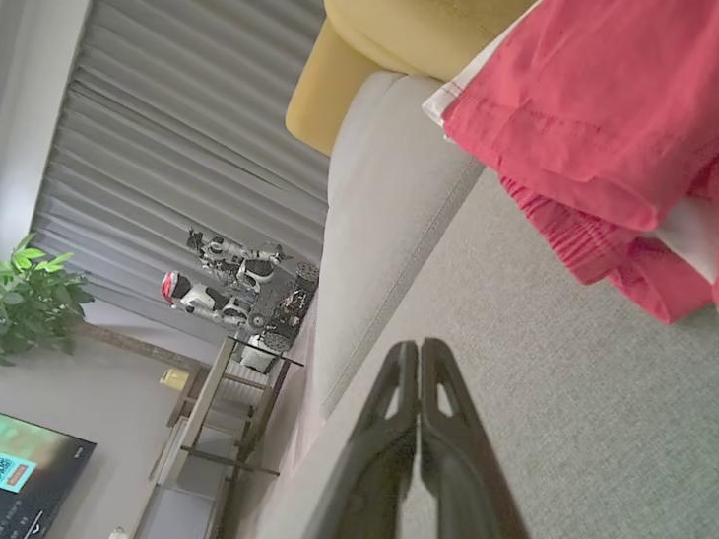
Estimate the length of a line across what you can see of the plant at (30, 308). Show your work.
Physical span ~ 65.0 cm
Opposite edges: (5, 260), (52, 348)
Span in pixels = sqrt((52 - 5)**2 + (348 - 260)**2) = 100 px
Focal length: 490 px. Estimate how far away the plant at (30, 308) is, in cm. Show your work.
Distance = focal length * physical span / span in pixels = 490 * 65.0 / 100 = 318.5 cm
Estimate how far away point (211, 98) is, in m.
3.437
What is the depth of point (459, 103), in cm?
23.1
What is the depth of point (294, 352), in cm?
337.5
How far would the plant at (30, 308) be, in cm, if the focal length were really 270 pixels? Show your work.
Distance = focal length * physical span / span in pixels = 270 * 65.0 / 100 = 175.5 cm
